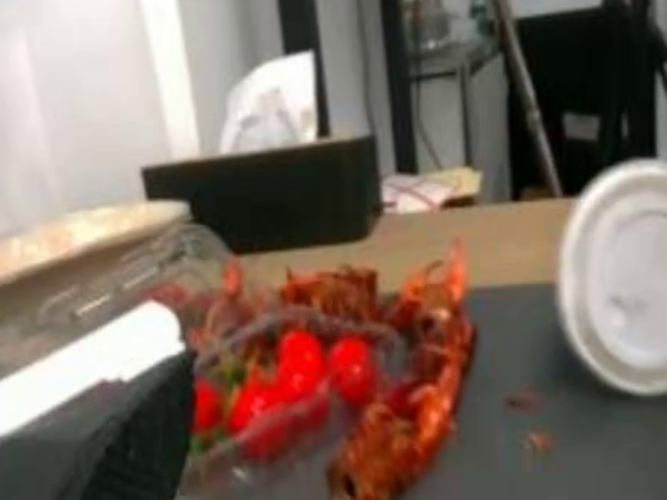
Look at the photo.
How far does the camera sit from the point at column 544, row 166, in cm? roughly 264.2 centimeters
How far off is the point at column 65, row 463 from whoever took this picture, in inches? roughly 3.5 inches
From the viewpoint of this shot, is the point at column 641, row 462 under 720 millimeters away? yes
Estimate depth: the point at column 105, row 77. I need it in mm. roughly 839 millimeters
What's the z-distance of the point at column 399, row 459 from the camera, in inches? roughly 12.4 inches
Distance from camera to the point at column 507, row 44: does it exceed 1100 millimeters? yes
